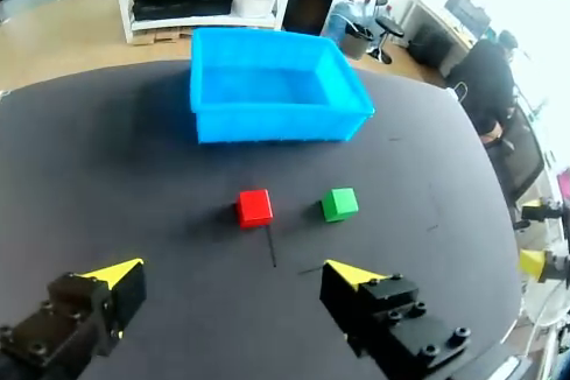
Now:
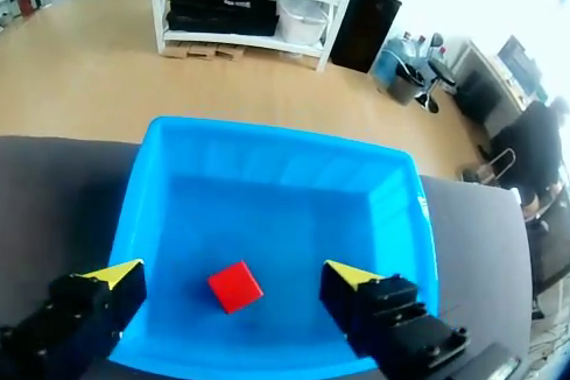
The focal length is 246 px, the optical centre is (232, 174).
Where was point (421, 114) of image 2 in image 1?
[376, 66]
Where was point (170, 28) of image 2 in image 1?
[136, 19]
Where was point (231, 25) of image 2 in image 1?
[191, 8]
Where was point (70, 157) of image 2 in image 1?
[122, 75]
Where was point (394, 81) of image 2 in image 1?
[345, 39]
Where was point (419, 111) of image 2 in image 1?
[373, 63]
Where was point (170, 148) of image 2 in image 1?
[202, 46]
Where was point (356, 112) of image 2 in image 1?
hidden
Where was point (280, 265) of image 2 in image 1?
[273, 101]
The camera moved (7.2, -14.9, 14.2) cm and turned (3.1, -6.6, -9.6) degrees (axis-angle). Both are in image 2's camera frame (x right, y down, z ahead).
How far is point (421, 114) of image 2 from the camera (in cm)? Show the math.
Match in image 1: (376, 66)
Lens distortion: too large to triangulate
Depth by eye ≈ 142.8 cm
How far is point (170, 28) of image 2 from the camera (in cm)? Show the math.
Match in image 1: (136, 19)
Lens distortion: too large to triangulate
Depth by eye ≈ 132.2 cm
